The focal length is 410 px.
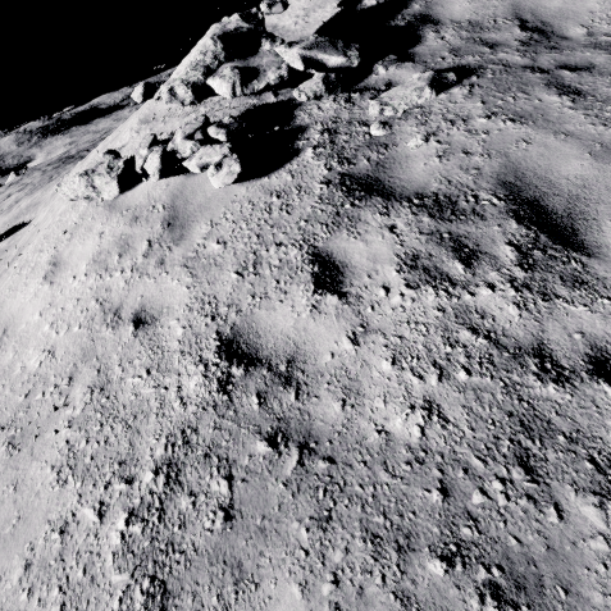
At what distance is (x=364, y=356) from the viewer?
125 inches

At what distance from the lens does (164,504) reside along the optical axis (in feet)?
9.86

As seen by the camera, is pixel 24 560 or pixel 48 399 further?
pixel 48 399

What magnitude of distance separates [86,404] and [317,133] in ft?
13.2

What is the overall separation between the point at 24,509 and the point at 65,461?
1.24 ft

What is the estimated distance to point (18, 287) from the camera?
6.00 meters

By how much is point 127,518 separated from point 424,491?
2.02m

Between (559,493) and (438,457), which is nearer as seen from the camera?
(559,493)

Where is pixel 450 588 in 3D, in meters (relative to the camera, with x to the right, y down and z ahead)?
(0.74, 1.42, 2.12)

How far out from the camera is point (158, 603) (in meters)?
2.60

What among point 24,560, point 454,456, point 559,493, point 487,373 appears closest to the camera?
point 559,493

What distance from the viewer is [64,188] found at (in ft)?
21.1

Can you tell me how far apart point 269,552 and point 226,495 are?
50 centimetres

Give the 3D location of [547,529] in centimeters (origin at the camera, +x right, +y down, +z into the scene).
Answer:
(128, 117, 214)

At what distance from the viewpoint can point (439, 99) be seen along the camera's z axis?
4.80 m

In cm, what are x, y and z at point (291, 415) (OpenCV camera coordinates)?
(-9, 80, 312)

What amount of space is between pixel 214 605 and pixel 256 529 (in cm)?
40

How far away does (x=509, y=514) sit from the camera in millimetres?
2246

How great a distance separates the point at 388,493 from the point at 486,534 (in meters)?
0.57

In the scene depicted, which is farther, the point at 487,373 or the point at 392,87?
the point at 392,87

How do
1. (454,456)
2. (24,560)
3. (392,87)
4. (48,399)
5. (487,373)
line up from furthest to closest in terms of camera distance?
(392,87), (48,399), (24,560), (487,373), (454,456)

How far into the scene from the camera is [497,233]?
11.0 feet

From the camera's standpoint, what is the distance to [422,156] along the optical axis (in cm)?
428
